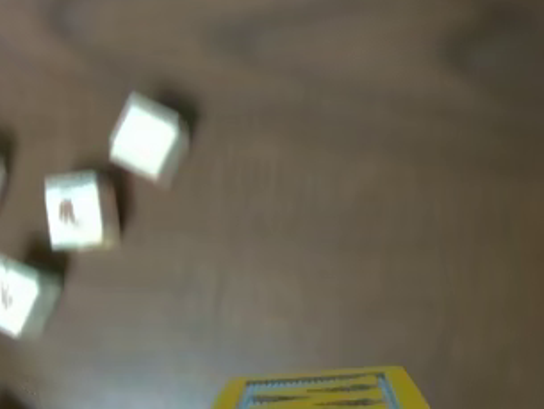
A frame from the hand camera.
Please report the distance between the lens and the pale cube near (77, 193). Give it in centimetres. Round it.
31 centimetres
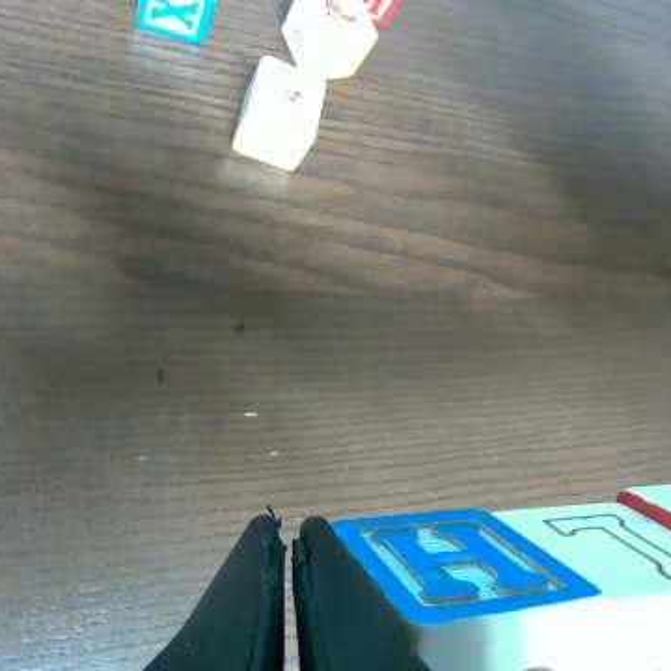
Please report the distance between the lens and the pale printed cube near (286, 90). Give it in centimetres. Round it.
25 centimetres
